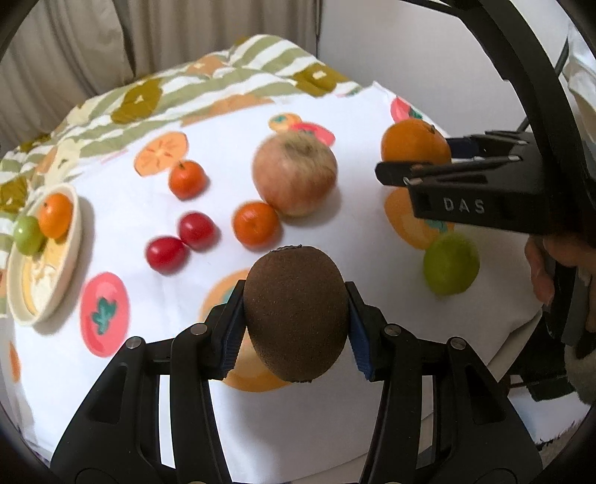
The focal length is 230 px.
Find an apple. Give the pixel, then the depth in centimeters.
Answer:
(295, 174), 15.6 centimeters

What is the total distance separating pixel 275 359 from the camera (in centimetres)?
8.4

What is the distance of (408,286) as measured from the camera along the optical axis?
174mm

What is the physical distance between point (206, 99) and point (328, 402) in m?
0.77

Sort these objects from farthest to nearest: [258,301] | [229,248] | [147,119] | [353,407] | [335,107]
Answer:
[147,119] > [335,107] > [229,248] > [353,407] > [258,301]

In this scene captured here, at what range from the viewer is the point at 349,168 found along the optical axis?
24.0cm

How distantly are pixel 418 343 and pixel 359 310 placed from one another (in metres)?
0.03

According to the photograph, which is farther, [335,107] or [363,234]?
[335,107]

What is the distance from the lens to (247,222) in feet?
0.55

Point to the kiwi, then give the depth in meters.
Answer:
[296,315], 0.084 meters

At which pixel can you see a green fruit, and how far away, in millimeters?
(451, 264), 142 millimeters

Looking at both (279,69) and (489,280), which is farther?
(279,69)

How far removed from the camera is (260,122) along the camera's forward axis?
279 mm

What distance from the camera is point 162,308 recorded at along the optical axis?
15.6 centimetres

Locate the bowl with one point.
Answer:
(71, 257)

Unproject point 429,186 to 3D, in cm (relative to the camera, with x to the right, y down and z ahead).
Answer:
(6.4, -2.0, 9.7)

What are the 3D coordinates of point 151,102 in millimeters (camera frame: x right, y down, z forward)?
(-513, -444, 601)

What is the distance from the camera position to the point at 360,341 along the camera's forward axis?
7.7cm

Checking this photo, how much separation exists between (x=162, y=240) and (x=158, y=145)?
0.18m

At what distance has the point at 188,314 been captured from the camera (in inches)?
6.17

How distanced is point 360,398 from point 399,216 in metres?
0.17
